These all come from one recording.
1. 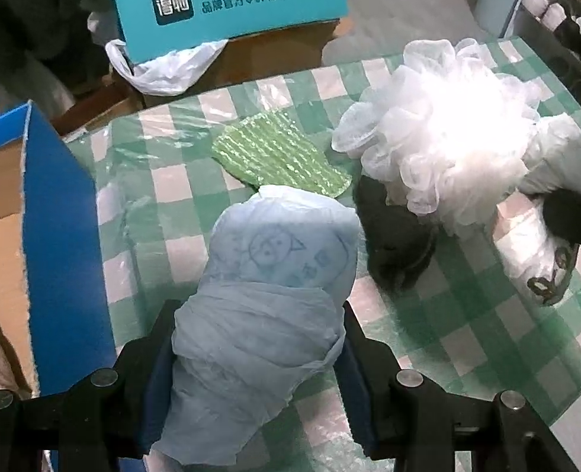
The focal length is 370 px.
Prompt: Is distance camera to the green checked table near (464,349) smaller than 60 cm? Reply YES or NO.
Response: YES

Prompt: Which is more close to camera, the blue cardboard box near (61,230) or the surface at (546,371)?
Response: blue cardboard box near (61,230)

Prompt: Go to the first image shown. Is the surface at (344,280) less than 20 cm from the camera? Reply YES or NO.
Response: YES

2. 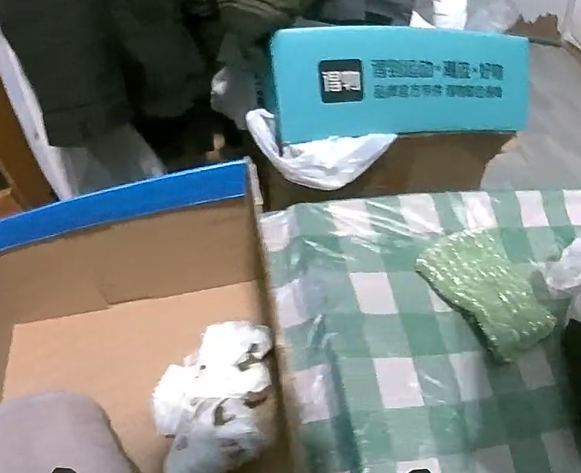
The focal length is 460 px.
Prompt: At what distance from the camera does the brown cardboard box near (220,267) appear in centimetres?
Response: 31.2

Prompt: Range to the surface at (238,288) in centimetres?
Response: 32.8

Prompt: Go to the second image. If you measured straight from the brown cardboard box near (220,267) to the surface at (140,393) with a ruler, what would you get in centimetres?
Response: 10.2

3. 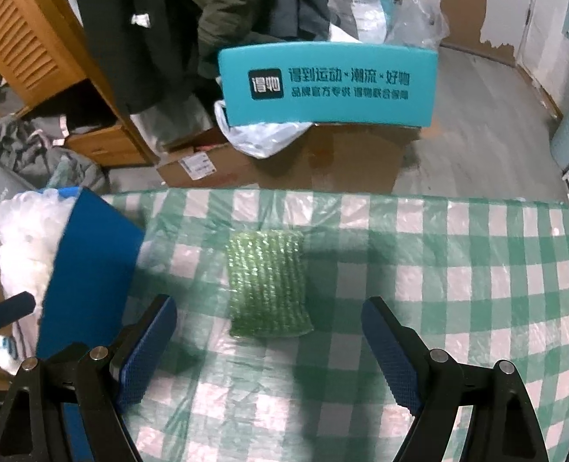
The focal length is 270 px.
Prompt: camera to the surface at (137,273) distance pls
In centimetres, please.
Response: 27.1

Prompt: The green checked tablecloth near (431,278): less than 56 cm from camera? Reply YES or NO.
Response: YES

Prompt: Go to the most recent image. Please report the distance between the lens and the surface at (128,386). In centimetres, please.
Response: 6.0

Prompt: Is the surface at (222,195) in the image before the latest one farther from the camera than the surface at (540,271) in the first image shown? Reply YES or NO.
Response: YES

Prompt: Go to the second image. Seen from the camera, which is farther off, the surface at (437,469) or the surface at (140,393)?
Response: surface at (140,393)

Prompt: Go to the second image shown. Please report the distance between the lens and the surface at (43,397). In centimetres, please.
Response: 23.7

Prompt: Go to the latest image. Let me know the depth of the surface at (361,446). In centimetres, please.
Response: 18.3

